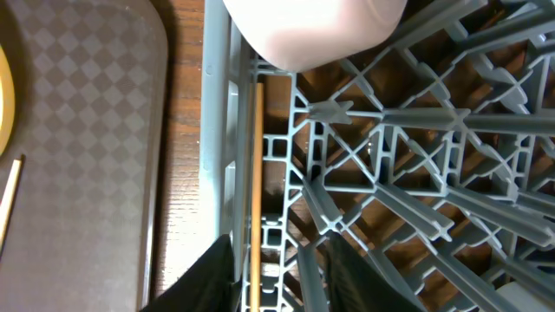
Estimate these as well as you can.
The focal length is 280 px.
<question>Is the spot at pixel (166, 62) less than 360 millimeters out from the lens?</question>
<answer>Yes.</answer>
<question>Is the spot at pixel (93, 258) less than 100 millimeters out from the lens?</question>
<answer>No.</answer>
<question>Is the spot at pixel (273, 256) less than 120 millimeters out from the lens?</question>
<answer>No.</answer>
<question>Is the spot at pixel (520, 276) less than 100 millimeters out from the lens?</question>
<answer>No.</answer>
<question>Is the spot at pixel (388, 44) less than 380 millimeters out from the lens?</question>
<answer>Yes.</answer>
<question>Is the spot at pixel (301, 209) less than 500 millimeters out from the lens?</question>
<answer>Yes.</answer>
